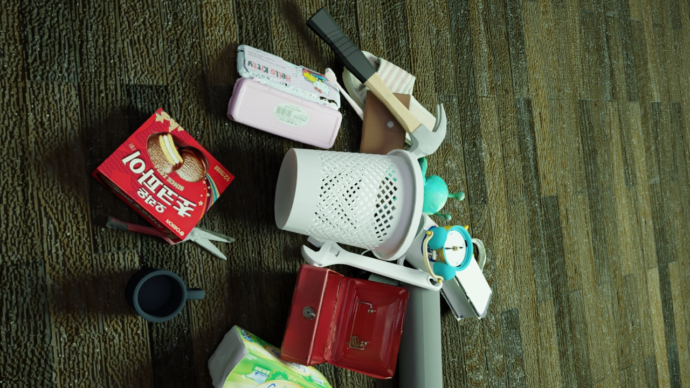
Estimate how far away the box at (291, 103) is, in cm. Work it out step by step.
Endpoints: (235, 82), (342, 117)
Physical size ~ 19.4 cm
Size in pixels = sqrt((342 - 235)**2 + (117 - 82)**2) = 113 px
Focal length ~ 490 px
Distance from the camera = focal length * physical size / size in pixels = 490 * 19.4 / 113 = 84.1 cm
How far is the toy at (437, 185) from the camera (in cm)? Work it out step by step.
Endpoints: (418, 159), (462, 200)
Physical size ~ 12.1 cm
Size in pixels = sqrt((462 - 418)**2 + (200 - 159)**2) = 60 px
Distance from the camera = focal length * physical size / size in pixels = 490 * 12.1 / 60 = 98.8 cm
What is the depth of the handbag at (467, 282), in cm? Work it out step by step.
Endpoints: (472, 239), (484, 316)
Physical size ~ 16.6 cm
Size in pixels = sqrt((484 - 472)**2 + (316 - 239)**2) = 78 px
Distance from the camera = focal length * physical size / size in pixels = 490 * 16.6 / 78 = 104.3 cm
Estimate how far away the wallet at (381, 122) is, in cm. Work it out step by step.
Endpoints: (394, 94), (388, 152)
Physical size ~ 11.2 cm
Size in pixels = sqrt((394 - 388)**2 + (152 - 94)**2) = 58 px
Distance from the camera = focal length * physical size / size in pixels = 490 * 11.2 / 58 = 94.6 cm
